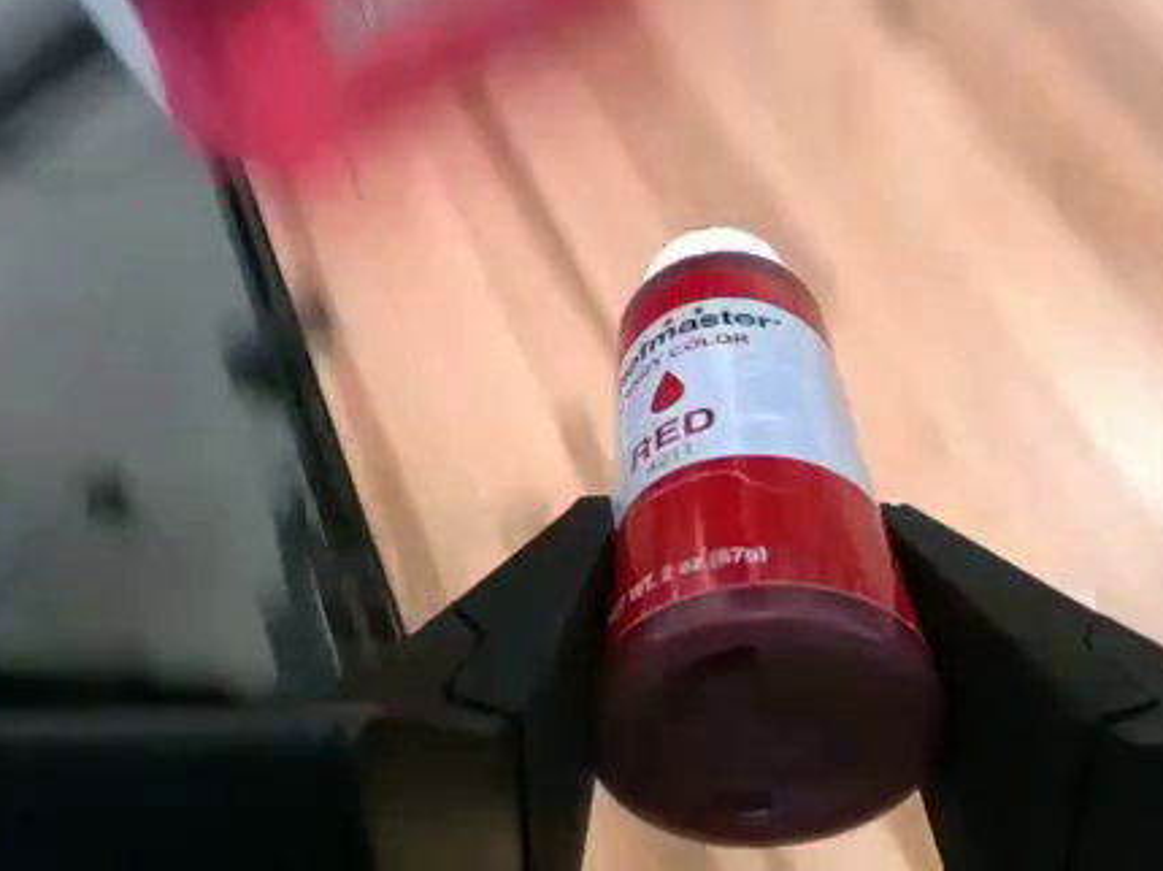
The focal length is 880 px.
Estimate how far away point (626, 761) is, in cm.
8.0
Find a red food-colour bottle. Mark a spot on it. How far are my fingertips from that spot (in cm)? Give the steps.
Where the fingertips would meet: pixel (749, 538), depth ≈ 10.9 cm
Red food-colour bottle: pixel (745, 547), depth ≈ 8.0 cm
Forward = object depth - fingertip depth = 8.0 - 10.9 = -2.9 cm
Right of the fingertips ≈ -0.3 cm
Down from the fingertips ≈ -0.4 cm
Distance = √(forward² + right² + down²) = √((-2.9)² + (-0.3)² + (-0.4)²) = 2.9 cm
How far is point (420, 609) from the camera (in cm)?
38.2
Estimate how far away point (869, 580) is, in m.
0.079
